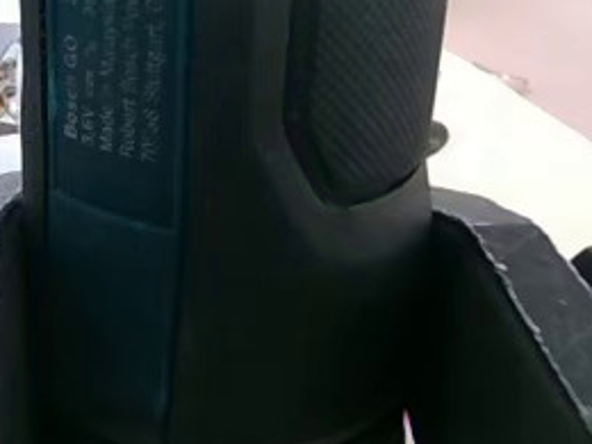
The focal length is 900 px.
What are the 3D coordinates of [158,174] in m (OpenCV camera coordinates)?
(-0.010, -0.004, 0.067)

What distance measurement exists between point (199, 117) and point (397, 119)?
0.65 inches

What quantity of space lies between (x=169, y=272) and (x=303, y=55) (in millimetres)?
20

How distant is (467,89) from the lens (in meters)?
0.480

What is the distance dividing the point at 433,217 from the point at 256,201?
2.2 centimetres

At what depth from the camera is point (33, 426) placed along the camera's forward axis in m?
0.081

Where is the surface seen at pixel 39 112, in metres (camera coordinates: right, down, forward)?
(-0.021, -0.009, 0.071)

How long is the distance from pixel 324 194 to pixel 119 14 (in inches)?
0.82

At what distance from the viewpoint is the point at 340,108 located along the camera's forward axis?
68 millimetres

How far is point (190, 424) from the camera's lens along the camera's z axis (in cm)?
7.7

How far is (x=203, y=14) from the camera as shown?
0.204 ft

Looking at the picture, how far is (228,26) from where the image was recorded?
2.47 inches

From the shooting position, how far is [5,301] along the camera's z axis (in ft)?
0.237

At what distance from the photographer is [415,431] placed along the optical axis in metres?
0.093

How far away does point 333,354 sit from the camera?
0.256 ft

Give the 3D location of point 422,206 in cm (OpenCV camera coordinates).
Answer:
(1.1, -0.2, 8.1)

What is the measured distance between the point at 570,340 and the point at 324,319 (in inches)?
0.72

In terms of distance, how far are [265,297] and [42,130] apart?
22 millimetres
